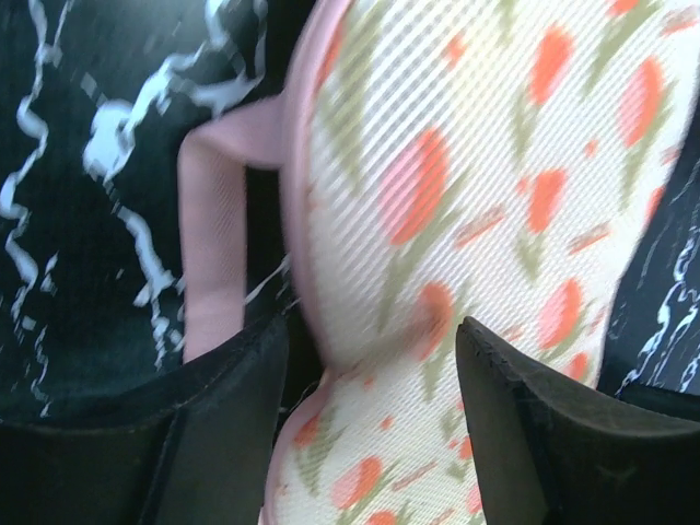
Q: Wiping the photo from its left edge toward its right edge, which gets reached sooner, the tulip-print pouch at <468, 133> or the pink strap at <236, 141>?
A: the pink strap
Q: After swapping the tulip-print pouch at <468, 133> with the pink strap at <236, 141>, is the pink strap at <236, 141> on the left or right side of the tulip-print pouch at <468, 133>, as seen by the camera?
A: right
